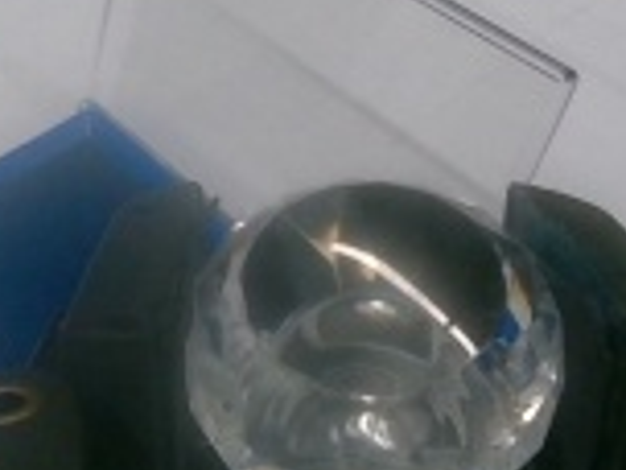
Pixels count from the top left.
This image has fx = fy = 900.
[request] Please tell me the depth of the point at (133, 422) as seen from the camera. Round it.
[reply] Roughly 8 centimetres from the viewpoint.
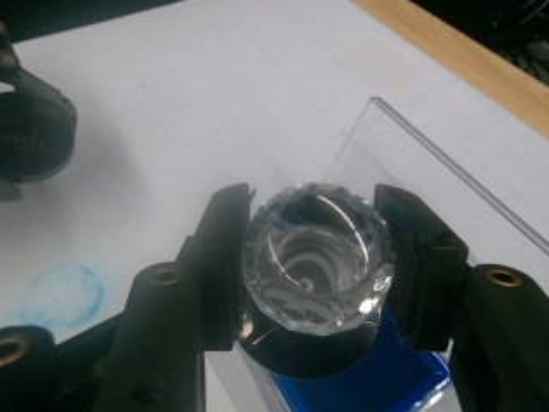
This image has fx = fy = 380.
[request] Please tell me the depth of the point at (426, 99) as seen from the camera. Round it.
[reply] Roughly 35 centimetres from the viewpoint.
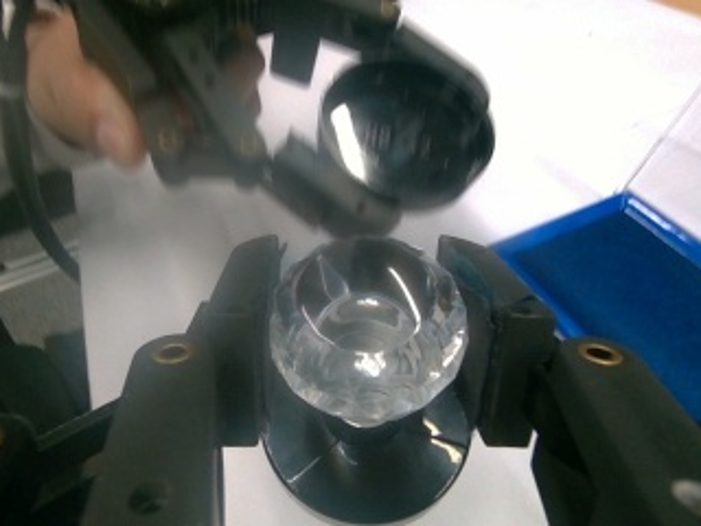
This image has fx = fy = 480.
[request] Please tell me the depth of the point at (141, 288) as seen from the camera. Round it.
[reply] Roughly 24 centimetres from the viewpoint.
